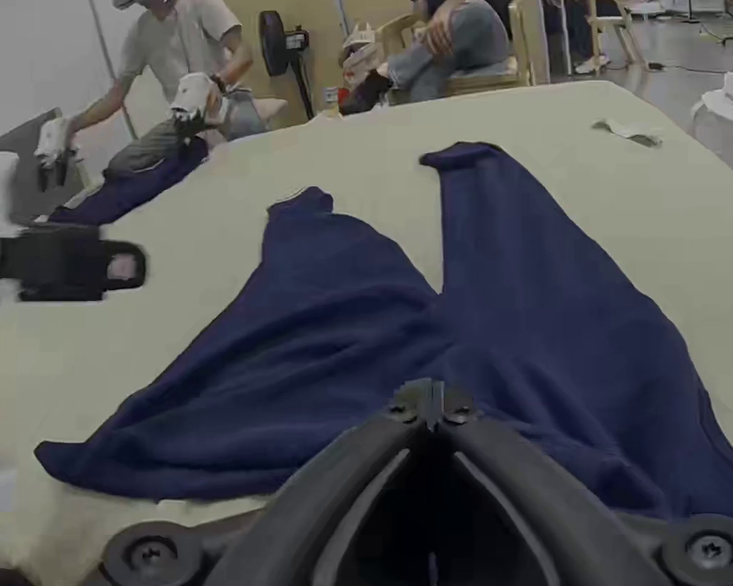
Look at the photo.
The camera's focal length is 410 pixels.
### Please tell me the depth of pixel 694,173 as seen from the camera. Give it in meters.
Approximately 0.403 meters

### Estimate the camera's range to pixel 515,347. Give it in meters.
Approximately 0.285 meters

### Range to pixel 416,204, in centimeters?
Approximately 53.2 centimeters

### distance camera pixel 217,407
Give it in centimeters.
Approximately 32.6 centimeters

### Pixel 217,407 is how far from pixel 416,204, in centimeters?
Approximately 35.6 centimeters

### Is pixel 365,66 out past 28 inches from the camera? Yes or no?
Yes

